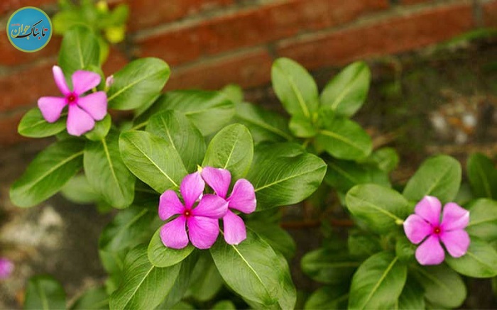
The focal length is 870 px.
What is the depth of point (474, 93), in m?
0.791
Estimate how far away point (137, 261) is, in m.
0.523
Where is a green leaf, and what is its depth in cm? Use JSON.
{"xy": [195, 108], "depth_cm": 56.9}
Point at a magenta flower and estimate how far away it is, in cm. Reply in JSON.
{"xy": [233, 201], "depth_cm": 49.7}
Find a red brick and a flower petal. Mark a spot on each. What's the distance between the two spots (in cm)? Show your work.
Red brick: at (379, 37), depth ≈ 78.0 cm
Flower petal: at (211, 206), depth ≈ 48.7 cm
Difference in the image plane ≈ 19.2 cm
Depth difference = 78.0 - 48.7 = 29.3 cm
Total distance = sqrt(difference in the image plane^2 + depth difference^2) = sqrt(19.2^2 + 29.3^2) = 35.0 cm
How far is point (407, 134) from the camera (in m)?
0.788
